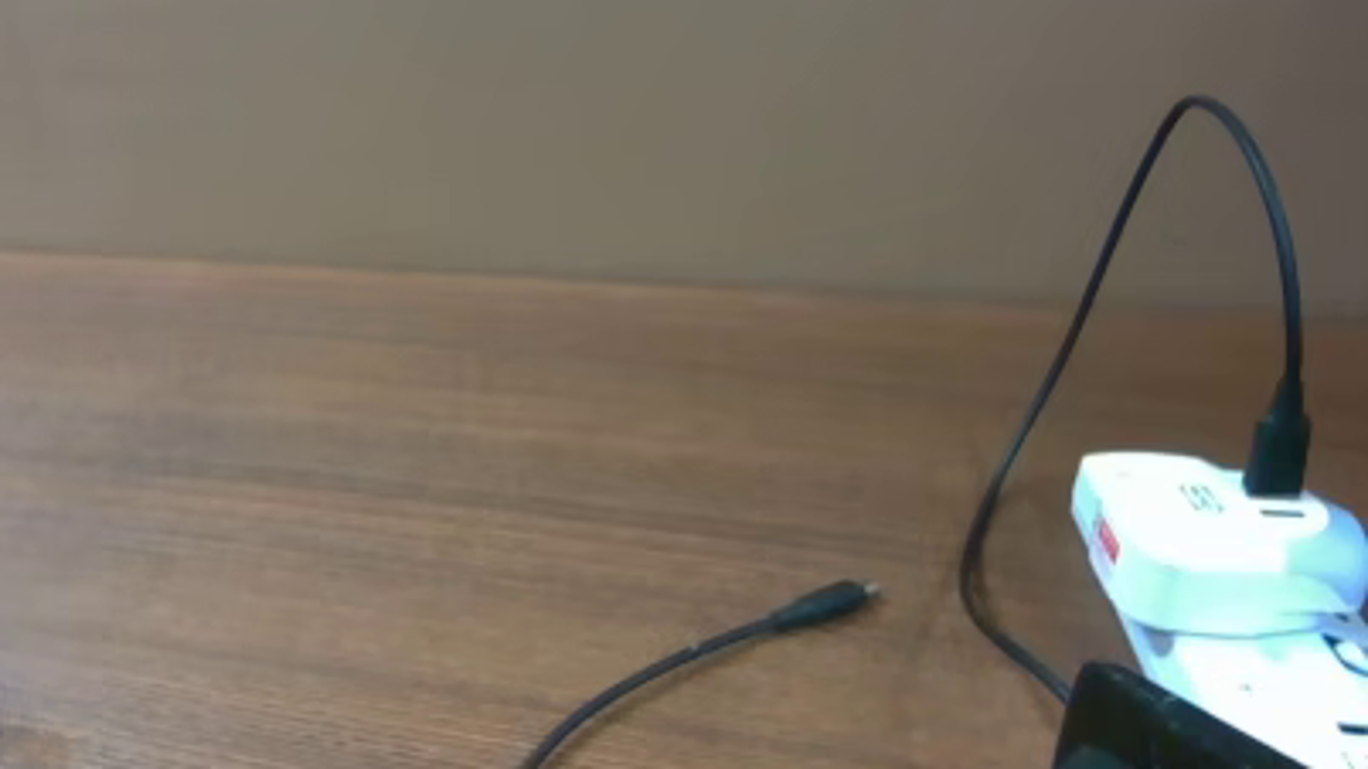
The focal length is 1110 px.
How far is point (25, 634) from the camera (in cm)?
38.7
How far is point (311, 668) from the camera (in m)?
0.366
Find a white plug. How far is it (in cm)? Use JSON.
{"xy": [1223, 563], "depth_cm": 31.2}
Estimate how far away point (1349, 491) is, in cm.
42.4
